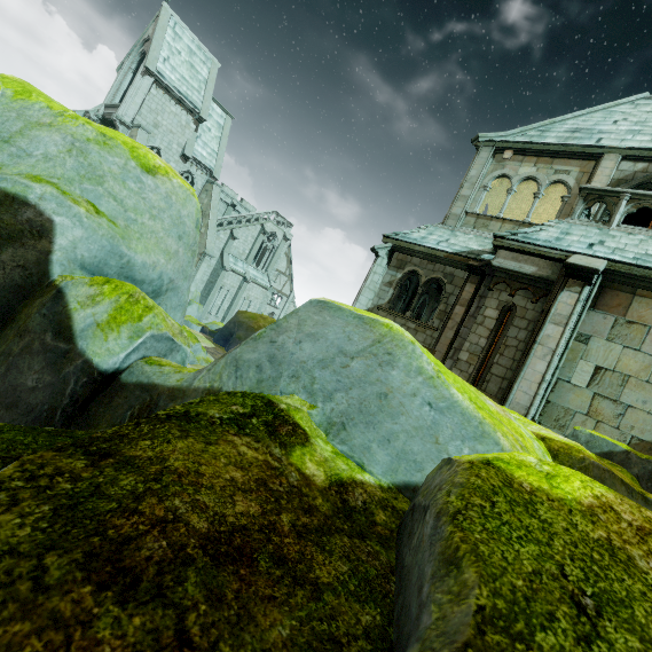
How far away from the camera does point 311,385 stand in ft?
7.83

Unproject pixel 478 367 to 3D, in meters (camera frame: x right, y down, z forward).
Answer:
(4.19, 1.12, 10.06)

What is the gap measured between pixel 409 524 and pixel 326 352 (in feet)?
4.24

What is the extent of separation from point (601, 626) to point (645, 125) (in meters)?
19.5

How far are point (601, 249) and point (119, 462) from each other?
37.0 ft

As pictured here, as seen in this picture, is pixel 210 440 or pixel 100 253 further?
pixel 100 253

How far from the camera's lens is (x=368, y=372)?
233cm

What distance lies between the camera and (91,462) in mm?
1076

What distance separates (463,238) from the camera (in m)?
14.0

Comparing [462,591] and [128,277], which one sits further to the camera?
[128,277]

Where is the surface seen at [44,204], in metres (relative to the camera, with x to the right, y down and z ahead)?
(-2.32, -1.00, 3.01)

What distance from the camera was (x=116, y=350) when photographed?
2886 millimetres

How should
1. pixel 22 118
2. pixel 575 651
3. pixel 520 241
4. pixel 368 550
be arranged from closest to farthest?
pixel 575 651 < pixel 368 550 < pixel 22 118 < pixel 520 241

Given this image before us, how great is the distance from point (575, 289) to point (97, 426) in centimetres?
975

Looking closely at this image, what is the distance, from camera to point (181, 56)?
28.2 metres

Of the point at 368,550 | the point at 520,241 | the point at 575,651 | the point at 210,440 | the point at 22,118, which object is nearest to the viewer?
the point at 575,651

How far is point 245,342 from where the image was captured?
2.73m

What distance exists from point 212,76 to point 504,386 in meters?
34.1

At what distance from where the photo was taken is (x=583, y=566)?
2.90 feet

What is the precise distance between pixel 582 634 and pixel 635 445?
9693 millimetres

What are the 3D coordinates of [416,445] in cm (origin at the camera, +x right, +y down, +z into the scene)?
(52, 68, 211)

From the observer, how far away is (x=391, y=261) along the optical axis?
585 inches

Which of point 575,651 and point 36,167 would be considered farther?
point 36,167
